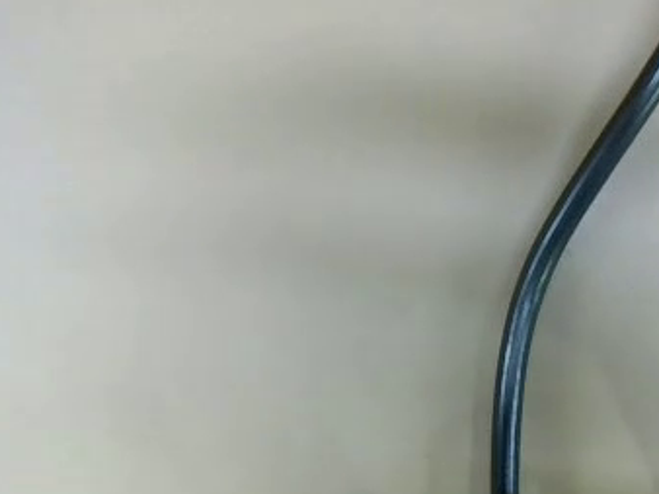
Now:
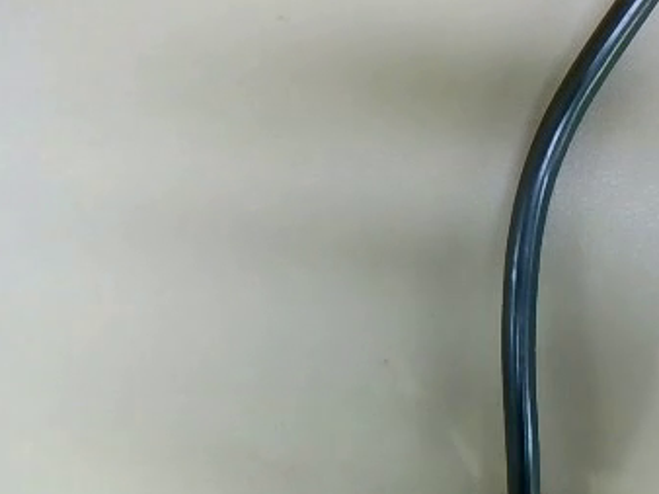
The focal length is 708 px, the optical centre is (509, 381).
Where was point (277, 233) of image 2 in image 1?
[327, 342]
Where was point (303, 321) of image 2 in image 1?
[348, 418]
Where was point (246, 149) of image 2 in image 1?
[299, 267]
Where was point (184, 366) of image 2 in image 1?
[240, 452]
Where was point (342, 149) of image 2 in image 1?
[384, 272]
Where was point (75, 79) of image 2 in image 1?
[138, 190]
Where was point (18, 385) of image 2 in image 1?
[82, 459]
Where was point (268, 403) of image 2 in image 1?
[315, 486]
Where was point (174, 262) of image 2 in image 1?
[233, 362]
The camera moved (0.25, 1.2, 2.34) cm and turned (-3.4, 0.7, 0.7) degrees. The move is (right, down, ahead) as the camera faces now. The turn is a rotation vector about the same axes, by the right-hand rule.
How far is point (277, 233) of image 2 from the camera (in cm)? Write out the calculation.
In image 1: (327, 342)
Lens distortion: too large to triangulate
Estimated depth ≈ 13.6 cm
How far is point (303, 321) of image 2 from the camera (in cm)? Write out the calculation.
In image 1: (348, 418)
Lens distortion: too large to triangulate
Estimated depth ≈ 14.2 cm
